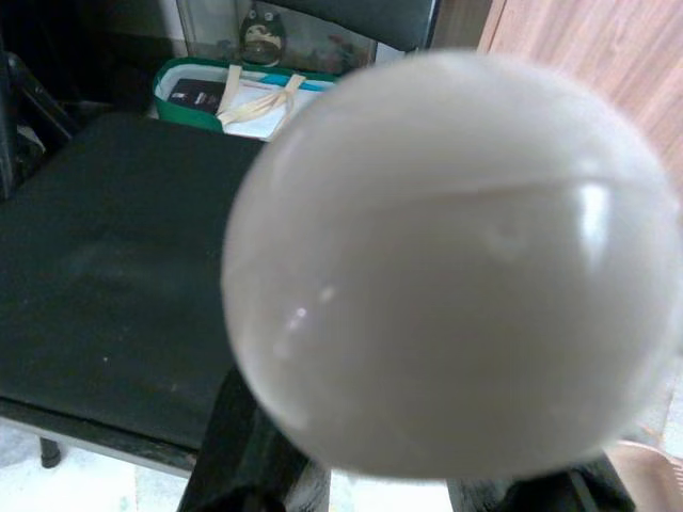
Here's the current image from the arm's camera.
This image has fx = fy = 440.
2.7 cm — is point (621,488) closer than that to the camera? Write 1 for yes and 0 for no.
0

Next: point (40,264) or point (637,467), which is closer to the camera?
The nearer one is point (40,264).

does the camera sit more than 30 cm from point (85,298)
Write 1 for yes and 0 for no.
1

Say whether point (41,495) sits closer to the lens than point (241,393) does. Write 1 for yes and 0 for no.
0

